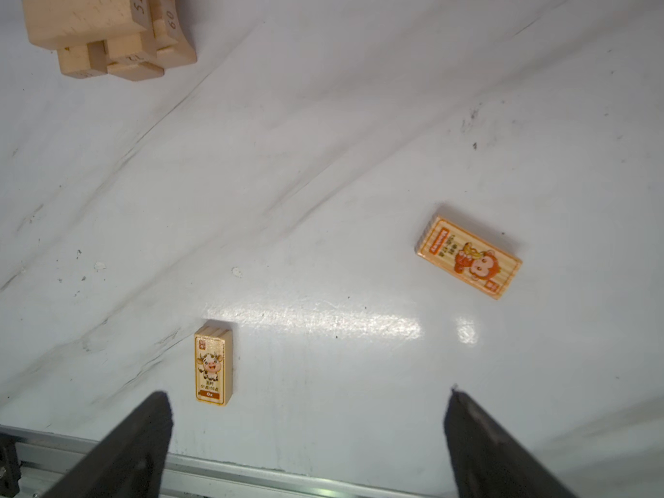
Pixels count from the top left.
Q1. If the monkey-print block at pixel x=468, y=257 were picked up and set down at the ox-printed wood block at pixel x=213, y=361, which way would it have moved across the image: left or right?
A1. left

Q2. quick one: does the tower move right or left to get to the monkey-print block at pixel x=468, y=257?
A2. right

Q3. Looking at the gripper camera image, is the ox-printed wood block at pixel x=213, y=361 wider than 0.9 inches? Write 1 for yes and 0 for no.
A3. 1

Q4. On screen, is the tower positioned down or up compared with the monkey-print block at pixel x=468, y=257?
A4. up

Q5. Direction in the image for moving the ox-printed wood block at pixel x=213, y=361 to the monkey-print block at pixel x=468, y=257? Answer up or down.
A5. up

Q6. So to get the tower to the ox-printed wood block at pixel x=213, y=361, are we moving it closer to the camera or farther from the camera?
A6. farther

